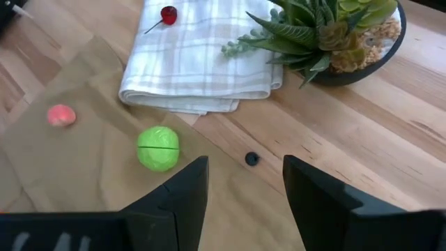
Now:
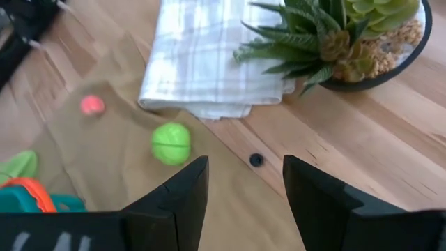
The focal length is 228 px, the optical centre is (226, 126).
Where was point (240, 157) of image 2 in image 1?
[232, 156]
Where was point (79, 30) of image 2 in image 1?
[40, 35]
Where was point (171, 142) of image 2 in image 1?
[159, 144]
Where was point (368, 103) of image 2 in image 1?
[352, 97]
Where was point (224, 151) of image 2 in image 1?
[216, 153]
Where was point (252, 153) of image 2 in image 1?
[246, 151]
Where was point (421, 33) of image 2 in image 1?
[399, 28]
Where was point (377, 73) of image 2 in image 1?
[365, 64]
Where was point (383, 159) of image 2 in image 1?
[372, 147]
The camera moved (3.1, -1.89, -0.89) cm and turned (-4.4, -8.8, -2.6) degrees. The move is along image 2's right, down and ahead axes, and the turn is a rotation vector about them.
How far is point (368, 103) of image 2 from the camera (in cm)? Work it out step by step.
Same point in image 1: (352, 97)
Lens distortion: small
With the camera's turn undone = (352, 97) rotated by (4.4, 8.8, 2.6) degrees = (406, 82)
Parallax in x = 406 - 368 = 38 px
Pixels from centre = 406 - 226 = 180 px
Depth = (focal length * move right - pixels from centre * move ahead) / parallax = (228 * 3.1 - 180 * (-0.89)) / 38 = (706.8 - (-160.2)) / 38 = 867 / 38 = 22.8 cm
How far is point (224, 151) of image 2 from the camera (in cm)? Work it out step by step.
Same point in image 1: (216, 153)
Lens distortion: small
With the camera's turn undone = (216, 153) rotated by (4.4, 8.8, 2.6) degrees = (250, 136)
Parallax in x = 250 - 224 = 26 px
Pixels from centre = 250 - 226 = 24 px
Depth = (focal length * move right - pixels from centre * move ahead) / parallax = (228 * 3.1 - 24 * (-0.89)) / 26 = (706.8 - (-21.36)) / 26 = 728.16 / 26 = 28.0 cm
